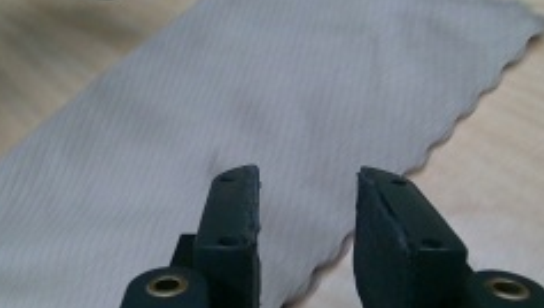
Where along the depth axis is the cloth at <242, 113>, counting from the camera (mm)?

about 184 mm

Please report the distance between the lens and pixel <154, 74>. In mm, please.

about 205 mm

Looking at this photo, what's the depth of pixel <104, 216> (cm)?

about 16.5 cm

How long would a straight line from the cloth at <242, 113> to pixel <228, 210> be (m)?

about 0.103 m

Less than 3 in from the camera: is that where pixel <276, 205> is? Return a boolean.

false

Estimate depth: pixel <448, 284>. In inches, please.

about 2.8 in

